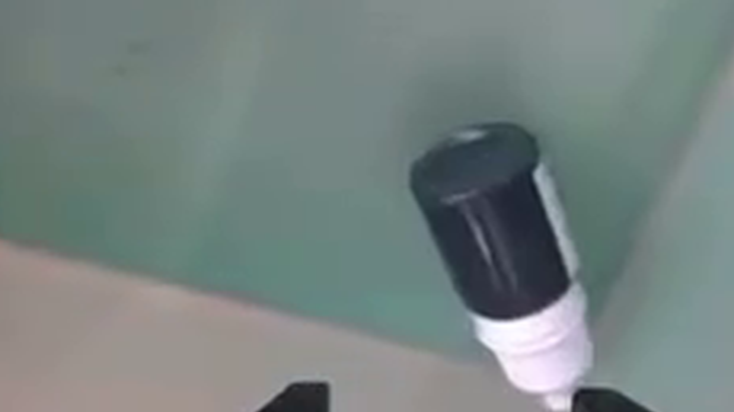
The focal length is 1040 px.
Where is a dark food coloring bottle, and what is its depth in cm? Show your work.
Pixel: (483, 190)
Opposite edges: (459, 293), (574, 244)
Size in the image = sqrt((574 - 459)^2 + (293 - 244)^2) = 125 px
Real size: about 1.8 cm
Depth = focal length * real size / size in the image = 1040 * 1.8 / 125 = 15.0 cm
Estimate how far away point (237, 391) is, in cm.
18.8
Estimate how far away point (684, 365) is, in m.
0.18
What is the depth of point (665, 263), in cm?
16.7
